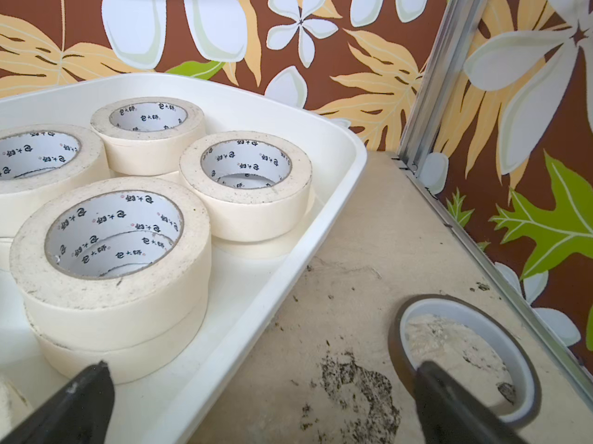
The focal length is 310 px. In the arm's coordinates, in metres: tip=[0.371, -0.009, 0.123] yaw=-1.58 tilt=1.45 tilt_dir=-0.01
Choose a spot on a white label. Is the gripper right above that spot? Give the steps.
White label: pixel (23, 155)
Spot straight below the gripper: below the image
Error right in the image ≈ -0.215 m
Error up in the image ≈ 0.207 m
Image right, in the arm's axes = (cos(yaw), sin(yaw)) = (cos(-1.58), sin(-1.58)) = (-0.009, -1.000)
Image up, in the arm's axes = (-sin(yaw), cos(yaw)) = (1.000, -0.009)
Move = error right × image right + error up × image up = -0.215 × (-0.009, -1.000) + 0.207 × (1.000, -0.009) = (0.209, 0.213) m
New position = tip + move = (0.371, -0.009) + (0.209, 0.213) = (0.580, 0.204) m
Distance to move = √(0.209² + 0.213²) = 0.298 m
Lined up (within 0.02 m)? 0.298 ≥ 0.02, so no
